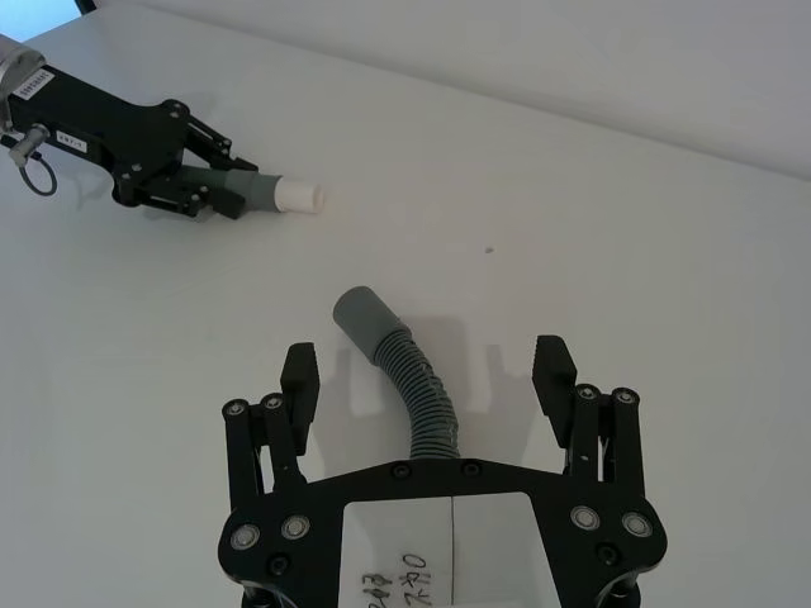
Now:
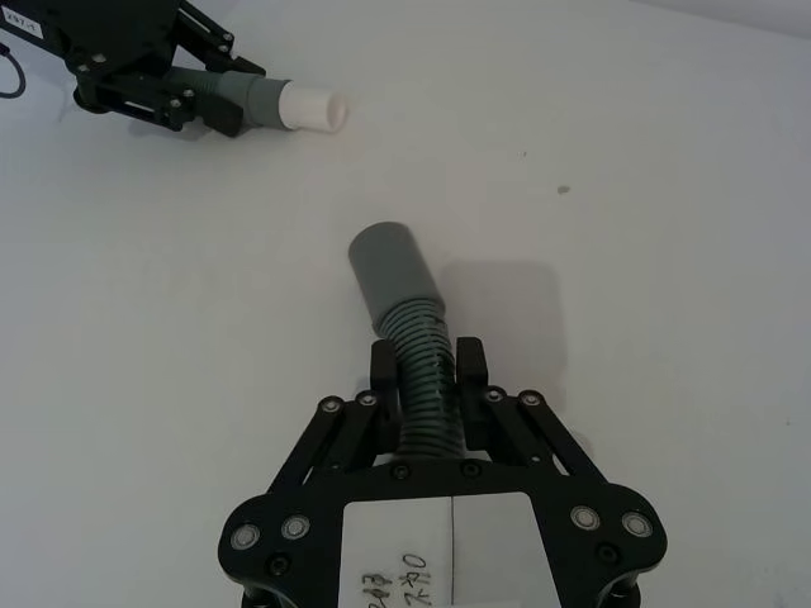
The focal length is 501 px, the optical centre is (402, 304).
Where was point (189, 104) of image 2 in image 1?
[203, 197]
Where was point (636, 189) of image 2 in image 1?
[535, 251]
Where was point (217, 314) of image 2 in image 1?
[239, 358]
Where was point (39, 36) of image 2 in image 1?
[84, 150]
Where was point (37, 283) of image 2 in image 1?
[80, 343]
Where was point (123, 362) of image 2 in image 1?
[167, 400]
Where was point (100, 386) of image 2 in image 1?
[150, 420]
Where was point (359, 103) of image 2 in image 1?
[332, 191]
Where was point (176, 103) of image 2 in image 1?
[196, 197]
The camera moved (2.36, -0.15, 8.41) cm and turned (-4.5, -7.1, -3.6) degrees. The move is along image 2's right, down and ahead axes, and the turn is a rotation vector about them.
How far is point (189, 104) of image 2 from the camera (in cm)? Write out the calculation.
Same point in image 1: (203, 197)
Lens distortion: small
Corrected for the turn = (203, 197) rotated by (4.5, 7.1, 3.6) degrees = (277, 150)
Parallax in x = 277 - 189 = 88 px
Pixels from centre = 277 - 402 = -125 px
Depth = (focal length · move right - pixels from centre · move ahead) / parallax = (501 · 2.36 - (-125) · 8.41) / 88 = (1182.36 - (-1051.25)) / 88 = 2233.61 / 88 = 25.4 cm
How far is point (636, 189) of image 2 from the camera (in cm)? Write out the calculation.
Same point in image 1: (535, 251)
Lens distortion: small
Corrected for the turn = (535, 251) rotated by (4.5, 7.1, 3.6) degrees = (611, 219)
Parallax in y = 219 - 189 = 30 px
Pixels from centre = 219 - 304 = -85 px
Depth = (focal length · move down - pixels from centre · move ahead) / parallax = (501 · (-0.15) - (-85) · 8.41) / 30 = (-75.15 - (-714.85)) / 30 = 639.7 / 30 = 21.3 cm
